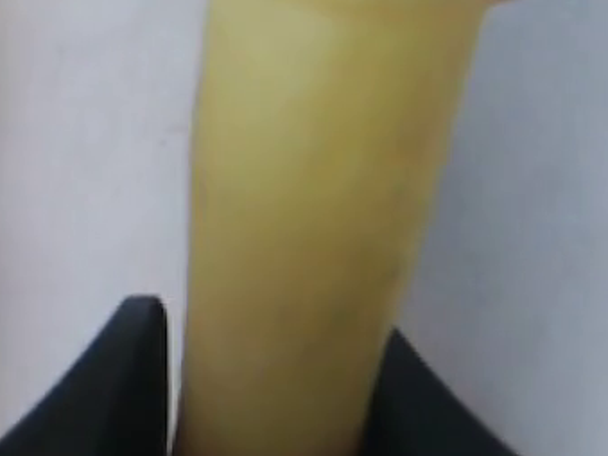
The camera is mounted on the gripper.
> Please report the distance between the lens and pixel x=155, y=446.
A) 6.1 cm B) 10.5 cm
B)
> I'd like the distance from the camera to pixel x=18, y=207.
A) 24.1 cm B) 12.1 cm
A)
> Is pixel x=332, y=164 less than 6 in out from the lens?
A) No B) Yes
B)
